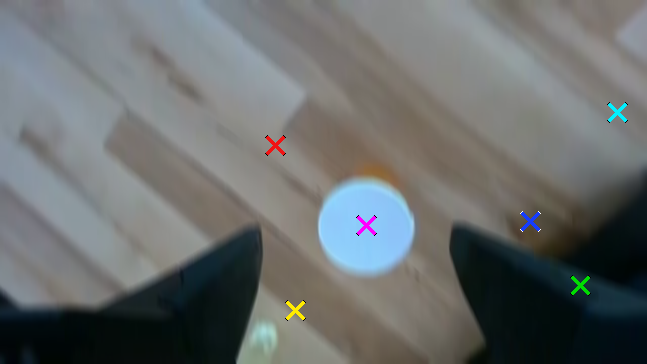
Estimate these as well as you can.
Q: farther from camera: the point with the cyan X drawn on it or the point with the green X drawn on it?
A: the point with the cyan X drawn on it
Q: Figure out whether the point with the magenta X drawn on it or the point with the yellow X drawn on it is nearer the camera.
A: the point with the magenta X drawn on it
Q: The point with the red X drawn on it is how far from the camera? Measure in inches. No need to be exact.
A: 9 inches
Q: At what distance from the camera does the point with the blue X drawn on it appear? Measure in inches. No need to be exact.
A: 8 inches
